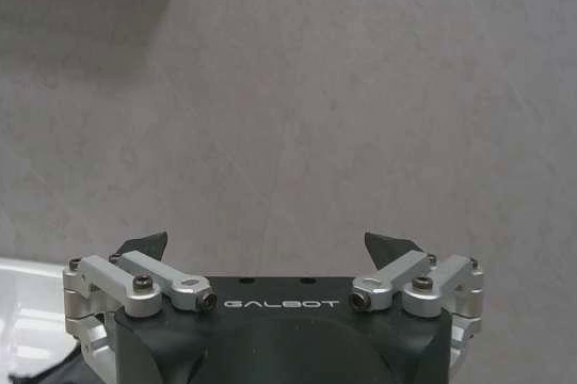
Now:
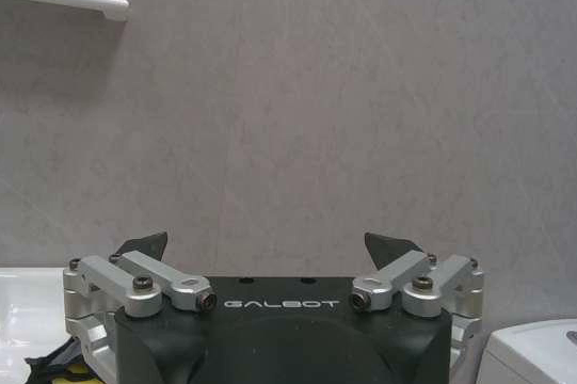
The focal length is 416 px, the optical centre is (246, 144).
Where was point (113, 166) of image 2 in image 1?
[146, 158]
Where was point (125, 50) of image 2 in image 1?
[169, 24]
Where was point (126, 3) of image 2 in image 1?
out of view
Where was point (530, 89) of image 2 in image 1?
out of view
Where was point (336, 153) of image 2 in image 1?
[414, 167]
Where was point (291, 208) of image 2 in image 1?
[352, 229]
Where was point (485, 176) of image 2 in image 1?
out of view
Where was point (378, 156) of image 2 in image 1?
[467, 176]
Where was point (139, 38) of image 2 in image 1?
[186, 11]
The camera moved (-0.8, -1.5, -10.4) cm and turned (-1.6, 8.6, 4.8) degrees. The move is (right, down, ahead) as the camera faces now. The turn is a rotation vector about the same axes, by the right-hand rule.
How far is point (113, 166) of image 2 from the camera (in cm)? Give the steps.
Same point in image 1: (146, 158)
Lens distortion: small
With the camera's turn undone = (146, 158) rotated by (1.6, -8.6, -4.8) degrees = (78, 158)
Shift in x = 78 - 113 = -35 px
Pixels from centre = 78 - 246 = -168 px
Depth = (focal length * move right - pixels from centre * move ahead) / shift = (416 * (-0.8) - (-168) * (-10.4)) / (-35) = (-332.8 - 1747.2) / (-35) = -2080 / (-35) = 59.4 cm
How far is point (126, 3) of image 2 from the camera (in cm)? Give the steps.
Same point in image 1: out of view, so can't triangulate
Depth by eye: about 45.6 cm
